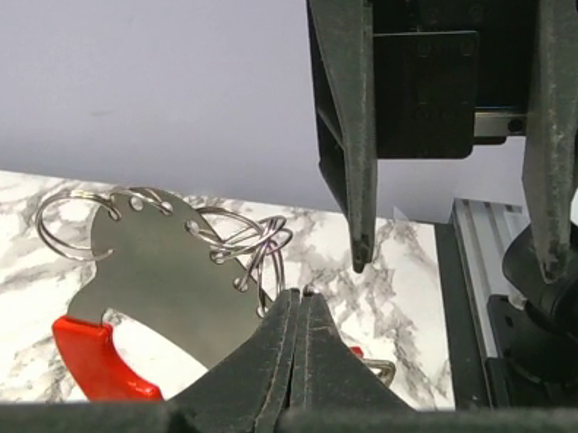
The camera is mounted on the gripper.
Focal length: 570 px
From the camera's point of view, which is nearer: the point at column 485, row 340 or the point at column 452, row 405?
point at column 452, row 405
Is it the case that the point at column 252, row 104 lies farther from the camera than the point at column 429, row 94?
Yes
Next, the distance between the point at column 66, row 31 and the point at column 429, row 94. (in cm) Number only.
64.0
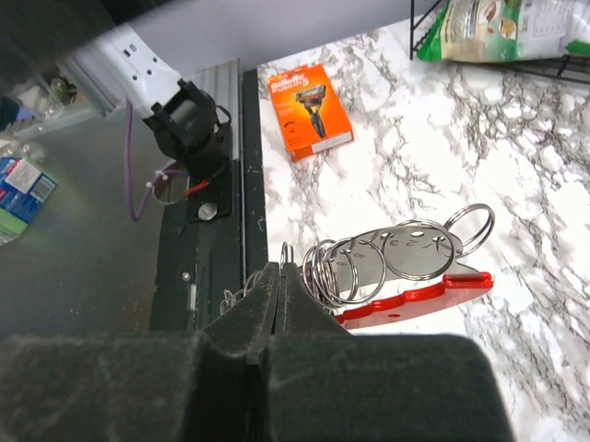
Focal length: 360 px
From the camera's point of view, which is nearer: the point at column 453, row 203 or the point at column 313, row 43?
point at column 453, row 203
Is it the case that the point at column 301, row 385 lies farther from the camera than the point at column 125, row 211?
No
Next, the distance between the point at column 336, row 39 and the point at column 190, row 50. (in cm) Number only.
29.1
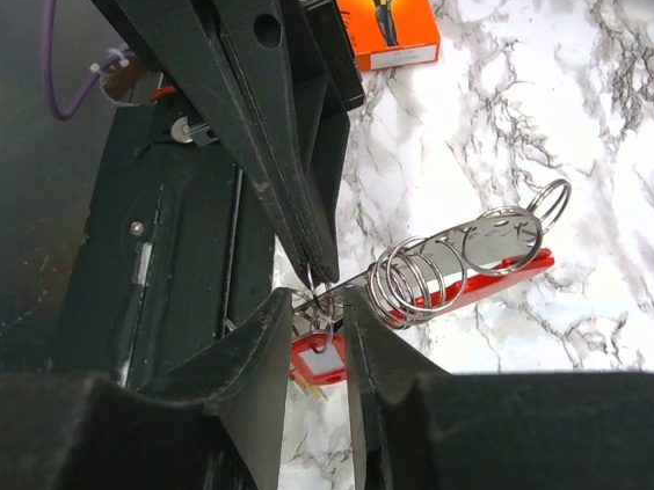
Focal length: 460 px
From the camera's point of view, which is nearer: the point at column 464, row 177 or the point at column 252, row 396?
point at column 252, row 396
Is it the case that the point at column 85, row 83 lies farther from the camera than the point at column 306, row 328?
Yes
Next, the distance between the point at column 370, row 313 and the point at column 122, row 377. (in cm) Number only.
26.7
